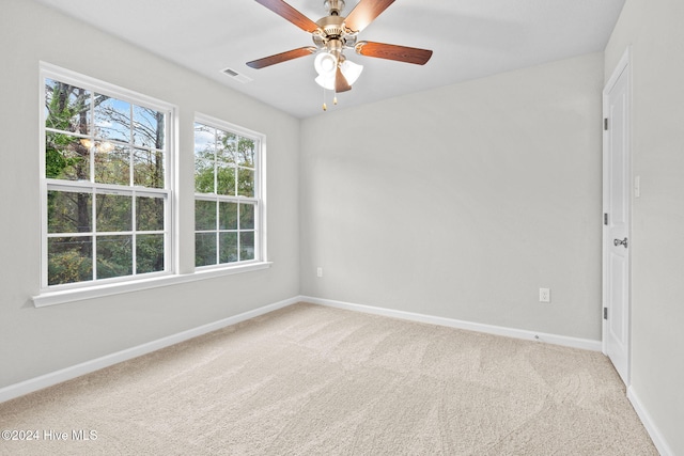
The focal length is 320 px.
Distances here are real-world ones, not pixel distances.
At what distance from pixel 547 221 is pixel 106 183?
377 cm

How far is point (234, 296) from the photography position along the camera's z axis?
3.51m

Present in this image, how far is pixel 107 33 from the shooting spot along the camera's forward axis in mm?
2451

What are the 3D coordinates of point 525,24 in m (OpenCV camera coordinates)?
(1.33, -1.48, 2.32)

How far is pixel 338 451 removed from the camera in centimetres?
156

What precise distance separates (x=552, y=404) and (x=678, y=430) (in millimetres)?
621

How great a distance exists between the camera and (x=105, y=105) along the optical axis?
254 cm

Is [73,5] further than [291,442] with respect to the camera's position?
Yes

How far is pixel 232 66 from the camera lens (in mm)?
2963

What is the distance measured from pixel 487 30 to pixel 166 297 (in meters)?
3.43

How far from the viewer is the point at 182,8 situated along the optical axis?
7.14 feet

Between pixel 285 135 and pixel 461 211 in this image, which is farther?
pixel 285 135

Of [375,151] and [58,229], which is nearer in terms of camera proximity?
[58,229]

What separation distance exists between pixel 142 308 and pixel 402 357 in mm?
2210

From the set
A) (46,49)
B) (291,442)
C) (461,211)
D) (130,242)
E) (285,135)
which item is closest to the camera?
(291,442)

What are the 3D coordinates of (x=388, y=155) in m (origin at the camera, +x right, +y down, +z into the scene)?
(0.55, -0.85, 3.75)

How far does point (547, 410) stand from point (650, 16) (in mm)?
2237

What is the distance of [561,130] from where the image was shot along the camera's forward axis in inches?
111

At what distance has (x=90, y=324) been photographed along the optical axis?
2.36m

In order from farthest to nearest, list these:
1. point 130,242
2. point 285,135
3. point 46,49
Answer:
1. point 285,135
2. point 130,242
3. point 46,49

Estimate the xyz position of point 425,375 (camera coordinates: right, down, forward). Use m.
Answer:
(0.61, 1.08, 2.33)

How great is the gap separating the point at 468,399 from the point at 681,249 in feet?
4.42

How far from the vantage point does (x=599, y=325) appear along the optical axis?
2732 mm
